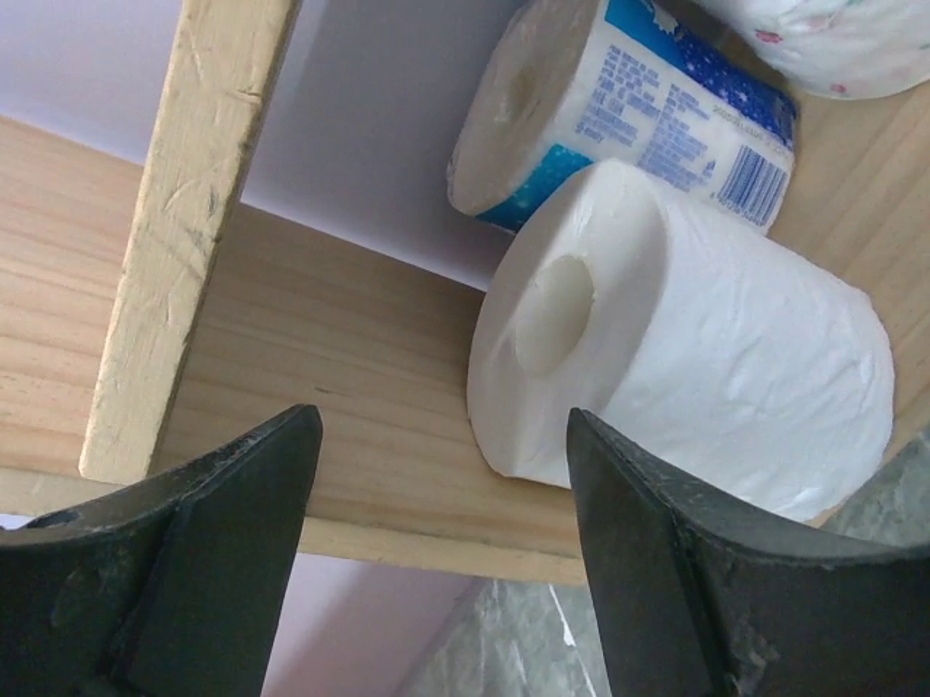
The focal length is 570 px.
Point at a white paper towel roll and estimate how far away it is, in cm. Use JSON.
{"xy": [637, 308], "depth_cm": 14.6}
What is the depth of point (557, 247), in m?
0.179
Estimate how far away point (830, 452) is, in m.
0.170
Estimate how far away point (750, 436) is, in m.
0.161
